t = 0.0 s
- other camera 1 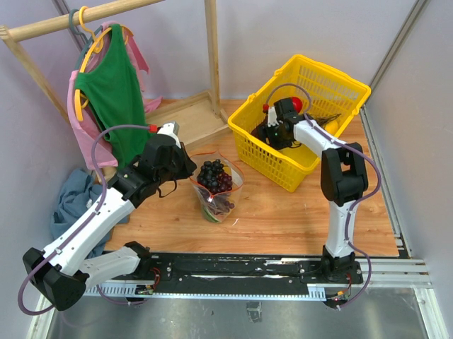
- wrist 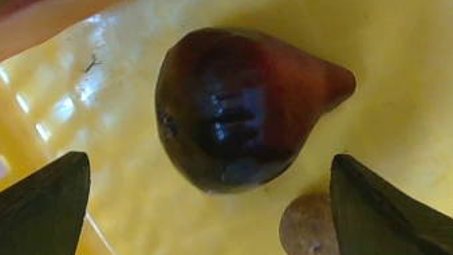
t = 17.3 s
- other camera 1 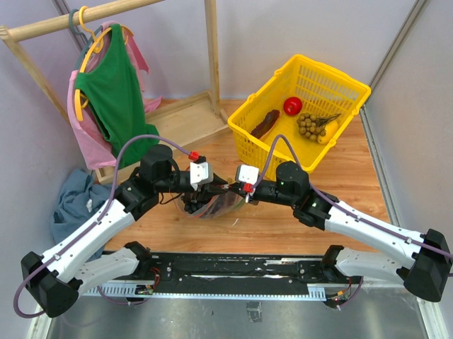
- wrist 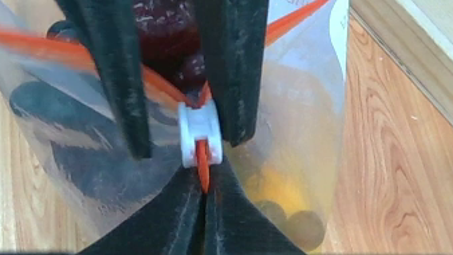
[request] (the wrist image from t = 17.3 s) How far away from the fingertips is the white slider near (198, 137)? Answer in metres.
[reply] 0.022 m
